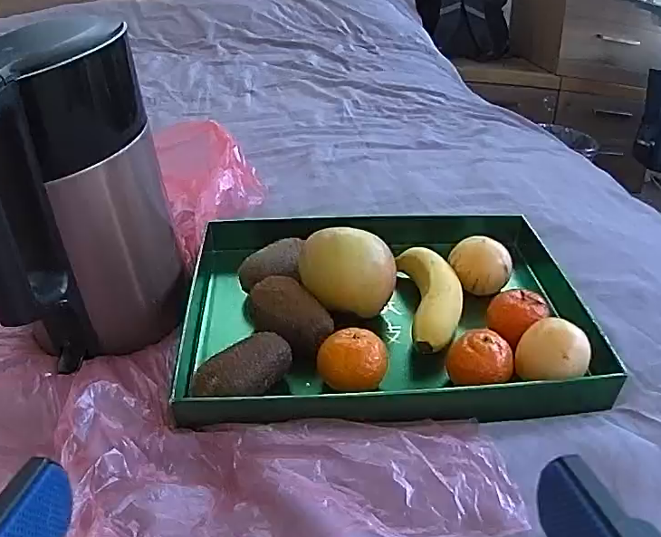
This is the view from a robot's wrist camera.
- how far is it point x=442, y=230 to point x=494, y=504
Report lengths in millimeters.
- about 287 mm
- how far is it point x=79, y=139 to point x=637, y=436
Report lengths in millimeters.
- about 394 mm
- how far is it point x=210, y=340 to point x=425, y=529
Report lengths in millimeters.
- about 212 mm
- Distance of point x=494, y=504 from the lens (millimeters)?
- about 272 mm
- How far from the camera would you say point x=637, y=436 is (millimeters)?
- about 306 mm
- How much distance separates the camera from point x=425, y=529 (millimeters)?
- about 260 mm
